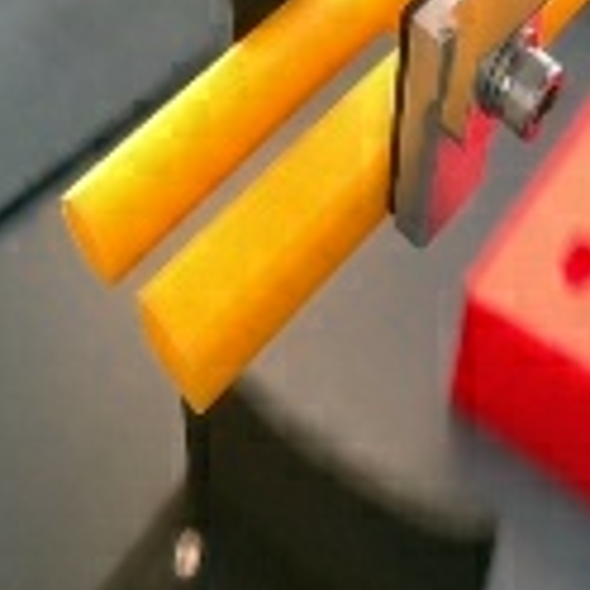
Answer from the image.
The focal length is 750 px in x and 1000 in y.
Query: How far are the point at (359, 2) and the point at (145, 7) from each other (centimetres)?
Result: 35.7 centimetres.
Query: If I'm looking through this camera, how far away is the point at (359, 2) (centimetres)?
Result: 14.7 centimetres.
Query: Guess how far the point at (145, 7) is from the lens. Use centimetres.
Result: 47.3 centimetres.
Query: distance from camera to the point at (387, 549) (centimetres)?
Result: 24.3 centimetres.
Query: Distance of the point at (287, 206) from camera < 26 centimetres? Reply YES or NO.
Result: YES.
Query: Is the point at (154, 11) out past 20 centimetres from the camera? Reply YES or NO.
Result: YES.
